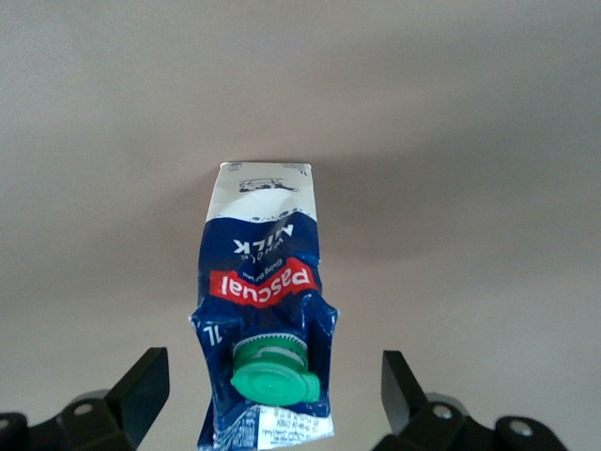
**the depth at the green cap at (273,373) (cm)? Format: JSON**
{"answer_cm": 13.8}

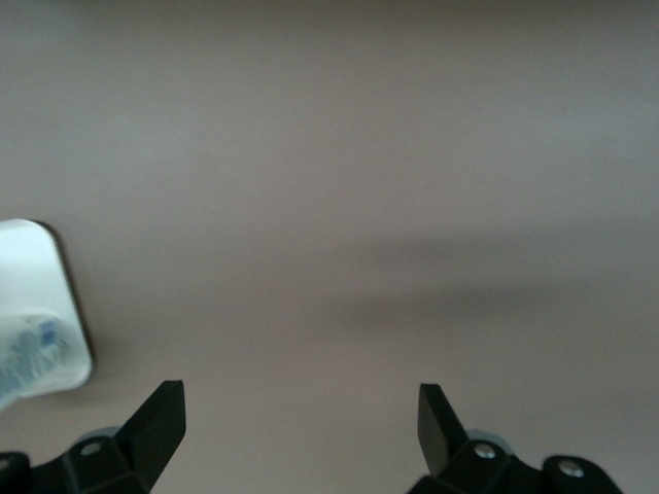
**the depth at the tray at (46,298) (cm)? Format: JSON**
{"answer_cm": 50.4}

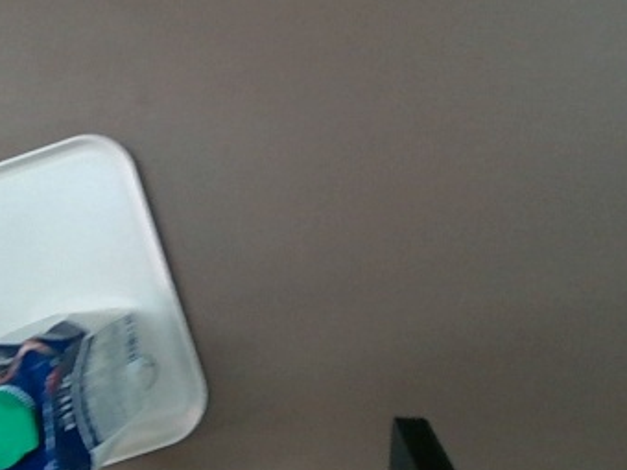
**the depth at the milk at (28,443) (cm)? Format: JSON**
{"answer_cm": 32.0}

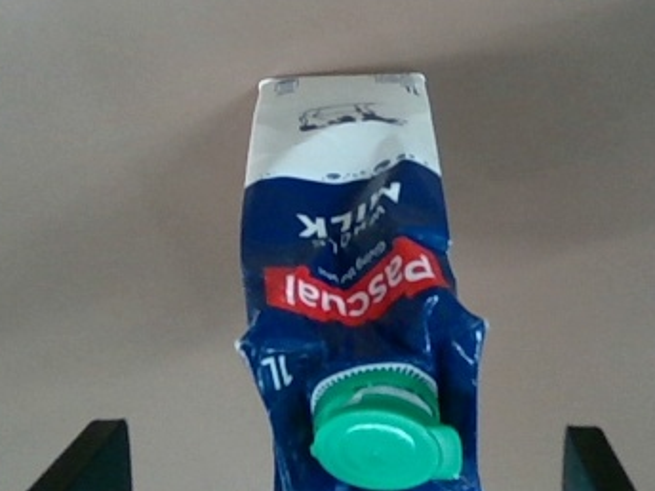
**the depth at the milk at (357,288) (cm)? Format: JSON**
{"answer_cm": 20.2}

